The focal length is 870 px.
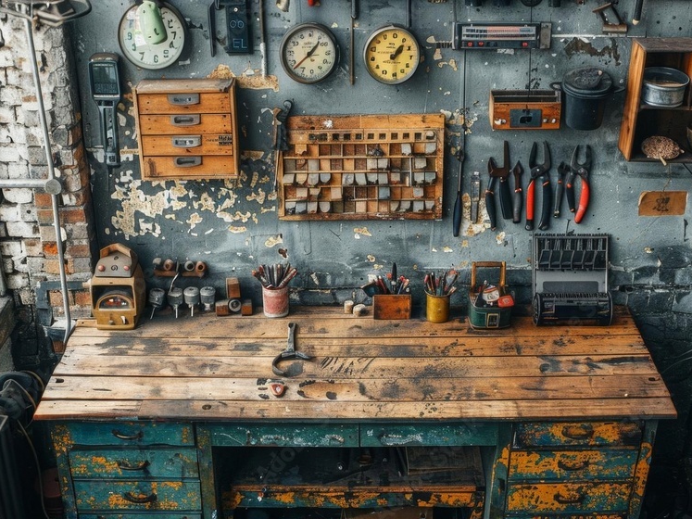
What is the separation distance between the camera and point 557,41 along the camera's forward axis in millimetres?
3763

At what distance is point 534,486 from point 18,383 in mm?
2369

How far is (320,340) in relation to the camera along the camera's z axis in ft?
13.0

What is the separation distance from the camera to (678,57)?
3.74 metres

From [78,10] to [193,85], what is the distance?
56 centimetres

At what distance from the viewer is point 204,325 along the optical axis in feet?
13.4

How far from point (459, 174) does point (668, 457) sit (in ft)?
6.19

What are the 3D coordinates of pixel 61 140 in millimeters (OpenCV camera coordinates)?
(-1233, -516, 3801)

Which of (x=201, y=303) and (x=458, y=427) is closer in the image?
(x=458, y=427)

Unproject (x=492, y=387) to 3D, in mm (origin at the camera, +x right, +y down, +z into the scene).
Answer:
(609, 534, 3626)

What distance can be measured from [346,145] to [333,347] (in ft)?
2.98

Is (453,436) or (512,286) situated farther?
(512,286)

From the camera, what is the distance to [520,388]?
11.9ft

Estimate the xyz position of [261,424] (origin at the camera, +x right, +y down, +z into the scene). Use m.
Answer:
(-0.34, 0.66, 3.53)

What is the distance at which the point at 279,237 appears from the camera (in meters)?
4.15

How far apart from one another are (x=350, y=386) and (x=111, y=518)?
1192mm

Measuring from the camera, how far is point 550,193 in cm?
403

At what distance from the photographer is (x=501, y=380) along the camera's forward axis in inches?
145

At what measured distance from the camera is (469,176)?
4.03 meters

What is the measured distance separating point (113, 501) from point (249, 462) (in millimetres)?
614
